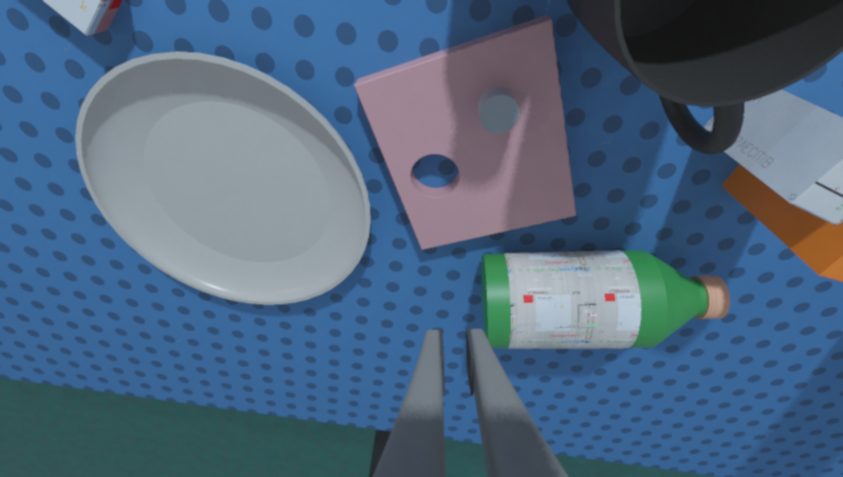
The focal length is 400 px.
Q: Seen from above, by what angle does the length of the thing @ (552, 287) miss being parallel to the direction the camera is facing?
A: 81°
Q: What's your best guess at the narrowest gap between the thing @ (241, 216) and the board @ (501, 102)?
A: 0.017 m
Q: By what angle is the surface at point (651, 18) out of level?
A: 0°
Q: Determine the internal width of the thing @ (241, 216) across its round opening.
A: 0.190 m
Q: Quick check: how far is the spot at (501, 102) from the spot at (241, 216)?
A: 0.208 m
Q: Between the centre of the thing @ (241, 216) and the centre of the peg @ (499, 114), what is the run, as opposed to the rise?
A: 0.190 m
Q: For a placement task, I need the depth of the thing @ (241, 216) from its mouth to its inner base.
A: 0.017 m
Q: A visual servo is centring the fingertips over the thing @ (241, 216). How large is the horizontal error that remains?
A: 0.159 m
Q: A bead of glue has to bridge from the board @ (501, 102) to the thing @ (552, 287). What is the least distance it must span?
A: 0.014 m
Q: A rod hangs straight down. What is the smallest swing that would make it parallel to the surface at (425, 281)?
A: 90°
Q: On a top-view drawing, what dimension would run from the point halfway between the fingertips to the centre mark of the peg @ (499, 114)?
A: 0.037 m
